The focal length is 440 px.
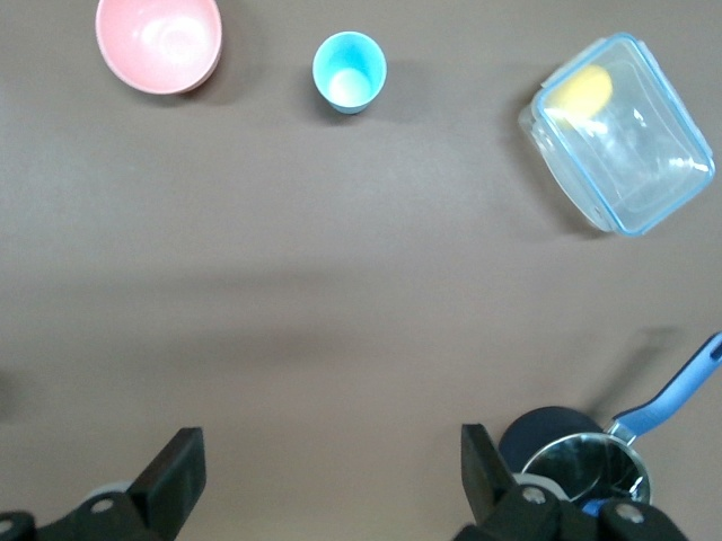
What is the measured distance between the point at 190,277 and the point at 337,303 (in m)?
0.193

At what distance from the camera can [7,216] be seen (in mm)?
545

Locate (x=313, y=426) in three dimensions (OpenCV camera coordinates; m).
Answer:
(-0.069, 0.211, 0.594)

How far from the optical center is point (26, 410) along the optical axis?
22.87 inches

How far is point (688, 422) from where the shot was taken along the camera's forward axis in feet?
1.973

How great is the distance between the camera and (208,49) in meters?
0.517

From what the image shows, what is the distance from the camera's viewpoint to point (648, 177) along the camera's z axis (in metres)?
0.510

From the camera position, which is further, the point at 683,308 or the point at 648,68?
the point at 683,308

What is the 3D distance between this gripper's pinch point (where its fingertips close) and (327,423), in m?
0.456

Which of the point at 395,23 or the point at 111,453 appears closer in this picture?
the point at 395,23

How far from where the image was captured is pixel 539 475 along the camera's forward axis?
1.817ft

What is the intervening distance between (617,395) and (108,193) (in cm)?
72.5

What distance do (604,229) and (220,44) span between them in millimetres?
499

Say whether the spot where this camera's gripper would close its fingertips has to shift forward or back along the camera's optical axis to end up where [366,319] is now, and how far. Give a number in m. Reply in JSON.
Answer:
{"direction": "forward", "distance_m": 0.411}

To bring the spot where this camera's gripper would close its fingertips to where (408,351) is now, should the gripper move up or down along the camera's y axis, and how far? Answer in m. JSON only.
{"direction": "down", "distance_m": 0.045}

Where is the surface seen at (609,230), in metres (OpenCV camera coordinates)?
(0.293, -0.050, 0.517)

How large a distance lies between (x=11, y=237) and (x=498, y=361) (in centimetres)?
65.0

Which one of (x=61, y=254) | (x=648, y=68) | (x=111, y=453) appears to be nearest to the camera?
(x=648, y=68)

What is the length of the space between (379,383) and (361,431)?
72mm

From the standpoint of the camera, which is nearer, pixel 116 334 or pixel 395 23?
pixel 395 23

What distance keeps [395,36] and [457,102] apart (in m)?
0.109

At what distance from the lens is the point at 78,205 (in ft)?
1.790

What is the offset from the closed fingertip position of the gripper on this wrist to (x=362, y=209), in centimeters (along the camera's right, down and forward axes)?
(0.9, -14.0, 39.2)

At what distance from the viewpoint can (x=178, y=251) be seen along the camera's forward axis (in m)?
0.557

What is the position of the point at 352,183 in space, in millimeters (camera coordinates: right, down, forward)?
(-14, -112, 551)

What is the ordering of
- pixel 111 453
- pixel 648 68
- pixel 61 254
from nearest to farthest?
1. pixel 648 68
2. pixel 61 254
3. pixel 111 453

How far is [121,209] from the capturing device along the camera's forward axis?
1.796 ft
